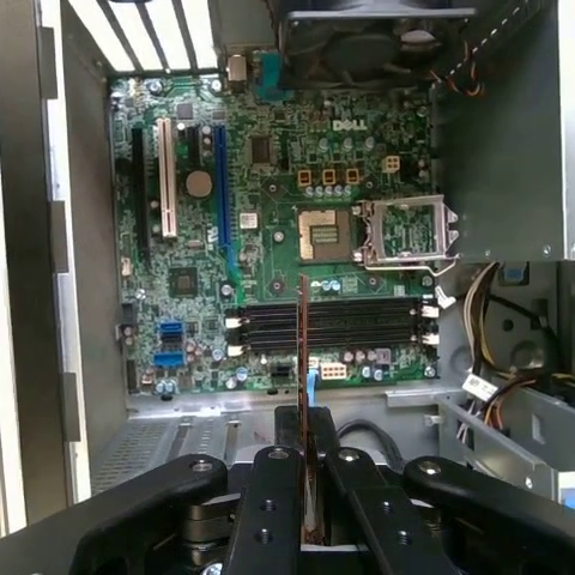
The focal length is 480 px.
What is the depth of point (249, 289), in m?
0.368
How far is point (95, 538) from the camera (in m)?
0.084
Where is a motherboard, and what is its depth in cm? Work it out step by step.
Pixel: (253, 185)
Opposite edges: (118, 228), (436, 218)
Size in the image = √((436 - 118)² + (228 - 218)²) = 318 px
Actual size ≈ 24.5 cm
Depth = focal length × actual size / size in the image = 480 × 24.5 / 318 = 37.0 cm
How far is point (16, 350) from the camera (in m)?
0.208
